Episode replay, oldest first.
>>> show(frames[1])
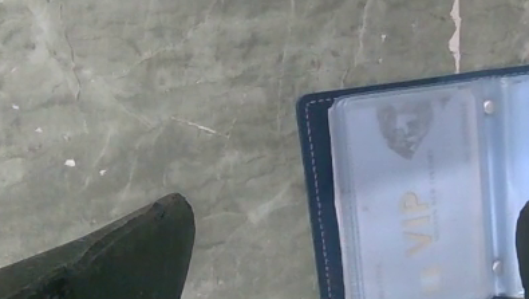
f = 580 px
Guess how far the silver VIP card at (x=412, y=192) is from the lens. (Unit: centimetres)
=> 23 centimetres
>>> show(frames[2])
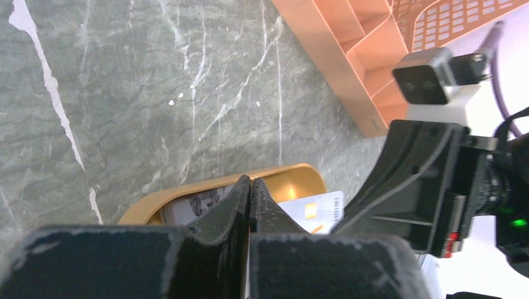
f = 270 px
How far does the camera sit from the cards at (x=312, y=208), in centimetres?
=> 18 centimetres
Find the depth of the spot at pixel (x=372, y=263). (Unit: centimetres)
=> 3 centimetres
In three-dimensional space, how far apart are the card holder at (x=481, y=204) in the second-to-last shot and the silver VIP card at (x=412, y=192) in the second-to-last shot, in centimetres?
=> 3 centimetres
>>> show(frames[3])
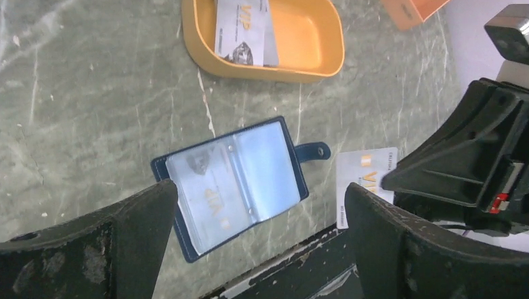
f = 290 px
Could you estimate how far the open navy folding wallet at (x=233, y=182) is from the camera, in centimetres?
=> 30 centimetres
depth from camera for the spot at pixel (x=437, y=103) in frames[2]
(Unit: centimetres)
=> 22 centimetres
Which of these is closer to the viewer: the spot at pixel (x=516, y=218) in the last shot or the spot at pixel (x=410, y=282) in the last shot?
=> the spot at pixel (x=410, y=282) in the last shot
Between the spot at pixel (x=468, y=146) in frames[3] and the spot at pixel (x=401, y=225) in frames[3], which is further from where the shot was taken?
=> the spot at pixel (x=468, y=146) in frames[3]
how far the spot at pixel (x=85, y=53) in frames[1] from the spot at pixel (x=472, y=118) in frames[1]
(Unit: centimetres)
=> 15 centimetres
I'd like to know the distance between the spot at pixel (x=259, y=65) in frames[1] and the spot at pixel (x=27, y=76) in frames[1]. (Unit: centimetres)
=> 8 centimetres
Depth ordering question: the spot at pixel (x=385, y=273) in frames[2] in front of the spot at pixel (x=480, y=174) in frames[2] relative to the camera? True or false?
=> true
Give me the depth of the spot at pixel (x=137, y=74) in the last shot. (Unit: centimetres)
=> 26 centimetres
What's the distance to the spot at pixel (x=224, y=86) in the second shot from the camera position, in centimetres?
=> 24 centimetres
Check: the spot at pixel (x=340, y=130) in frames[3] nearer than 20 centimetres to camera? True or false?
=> false
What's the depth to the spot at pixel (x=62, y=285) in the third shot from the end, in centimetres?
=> 10 centimetres
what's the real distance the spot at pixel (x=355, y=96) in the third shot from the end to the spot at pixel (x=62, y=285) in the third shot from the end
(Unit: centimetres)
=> 14 centimetres
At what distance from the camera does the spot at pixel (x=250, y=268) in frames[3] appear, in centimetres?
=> 31 centimetres
